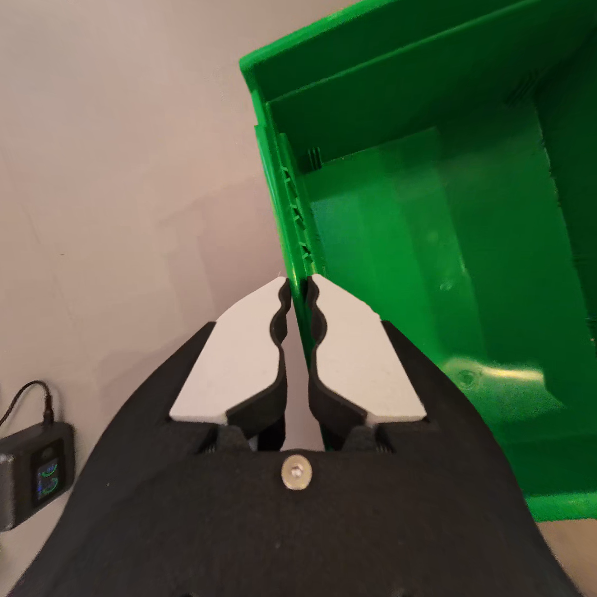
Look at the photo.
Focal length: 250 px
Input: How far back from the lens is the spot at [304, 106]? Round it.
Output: 0.16m
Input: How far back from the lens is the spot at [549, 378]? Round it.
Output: 0.19m
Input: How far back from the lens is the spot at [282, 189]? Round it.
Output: 0.14m
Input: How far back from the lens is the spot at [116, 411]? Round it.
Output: 0.27m
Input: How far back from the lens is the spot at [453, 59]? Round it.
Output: 0.15m
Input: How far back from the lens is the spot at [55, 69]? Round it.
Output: 0.27m
